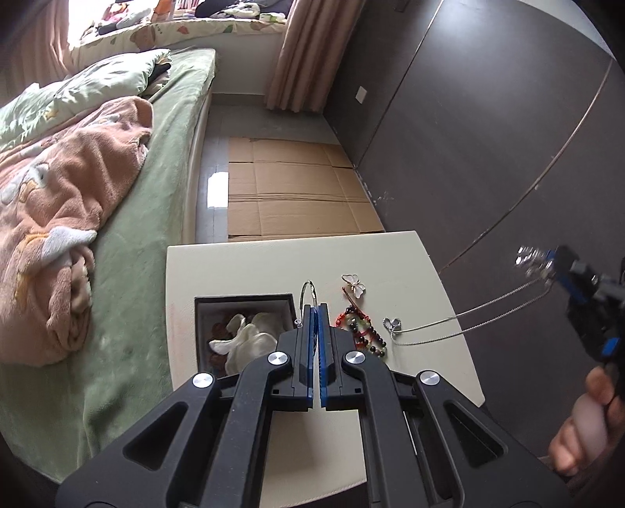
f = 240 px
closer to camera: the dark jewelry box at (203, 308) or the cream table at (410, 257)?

The dark jewelry box.

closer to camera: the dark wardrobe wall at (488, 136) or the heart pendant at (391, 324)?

The heart pendant.

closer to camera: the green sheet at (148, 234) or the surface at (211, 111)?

The green sheet at (148, 234).

